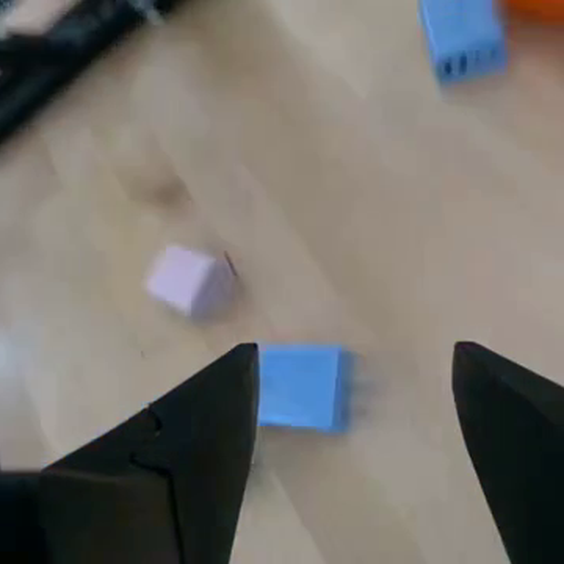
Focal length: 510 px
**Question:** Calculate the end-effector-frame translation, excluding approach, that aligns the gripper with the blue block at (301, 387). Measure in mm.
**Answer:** 18 mm to the left and 99 mm down.

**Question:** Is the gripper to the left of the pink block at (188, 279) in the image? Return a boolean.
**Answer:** False

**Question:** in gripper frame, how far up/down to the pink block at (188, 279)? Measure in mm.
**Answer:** 62 mm down.

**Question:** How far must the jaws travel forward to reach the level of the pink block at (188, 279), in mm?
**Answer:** ~216 mm.

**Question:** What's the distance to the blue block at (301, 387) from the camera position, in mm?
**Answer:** ~282 mm.

